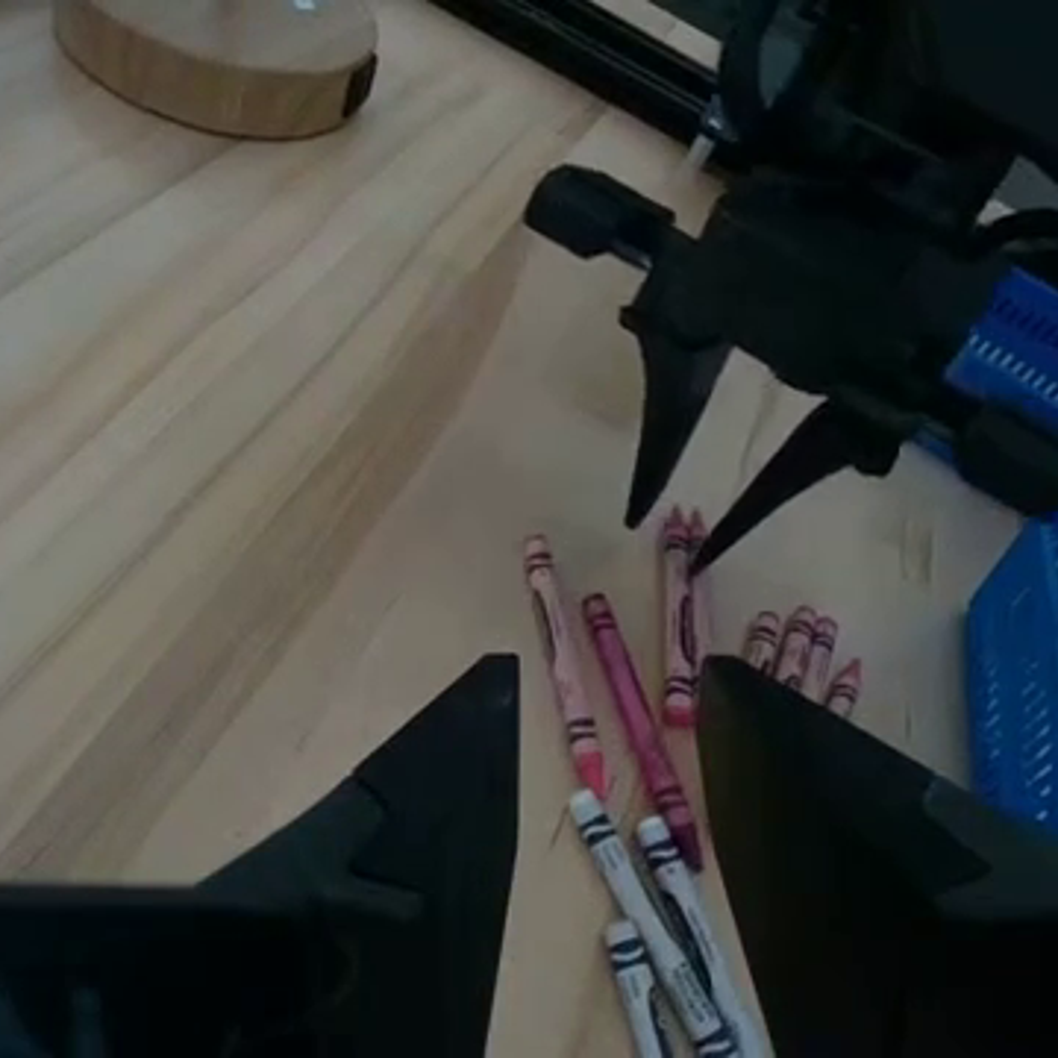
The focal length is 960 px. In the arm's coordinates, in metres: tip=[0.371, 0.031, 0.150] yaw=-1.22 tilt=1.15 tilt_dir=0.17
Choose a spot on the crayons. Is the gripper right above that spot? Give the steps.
Crayons: pixel (677, 601)
Where the gripper would land: below the picture
Error right in the picture ≈ 0.096 m
Error up in the picture ≈ 0.152 m
Picture right, in the arm's axes = (cos(yaw), sin(yaw)) = (cos(-1.22), sin(-1.22)) = (0.344, -0.939)
Picture up, in the arm's axes = (-sin(yaw), cos(yaw)) = (0.939, 0.344)
Move = error right × picture right + error up × picture up = 0.096 × (0.344, -0.939) + 0.152 × (0.939, 0.344) = (0.176, -0.038) m
New position = tip + move = (0.371, 0.031) + (0.176, -0.038) = (0.547, -0.007) m
Length of the move = √(0.176² + (-0.038)²) = 0.180 m
Lined up (within 0.02 m)? 0.180 ≥ 0.02, so no
